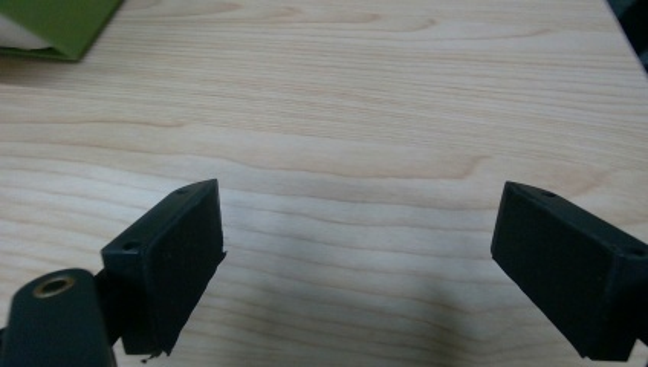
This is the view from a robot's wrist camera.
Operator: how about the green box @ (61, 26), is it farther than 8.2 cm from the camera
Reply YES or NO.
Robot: YES
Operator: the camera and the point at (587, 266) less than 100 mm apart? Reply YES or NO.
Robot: YES
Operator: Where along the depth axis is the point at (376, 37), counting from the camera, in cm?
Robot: ~18.4 cm
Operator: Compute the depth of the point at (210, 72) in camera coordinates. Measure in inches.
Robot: ~6.7 in
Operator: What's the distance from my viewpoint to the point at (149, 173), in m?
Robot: ~0.138 m
